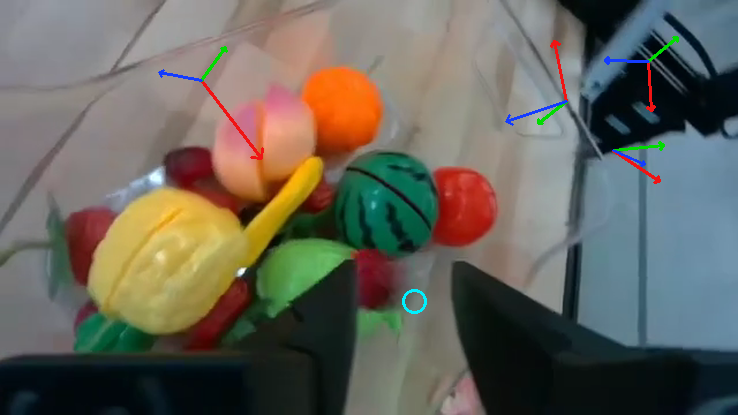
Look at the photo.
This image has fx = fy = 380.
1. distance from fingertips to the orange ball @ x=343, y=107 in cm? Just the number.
13.2
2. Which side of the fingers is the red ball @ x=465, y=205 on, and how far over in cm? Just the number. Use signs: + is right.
+4.7
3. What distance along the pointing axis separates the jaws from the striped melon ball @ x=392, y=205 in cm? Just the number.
8.0
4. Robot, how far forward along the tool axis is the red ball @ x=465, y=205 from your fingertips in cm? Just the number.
12.2
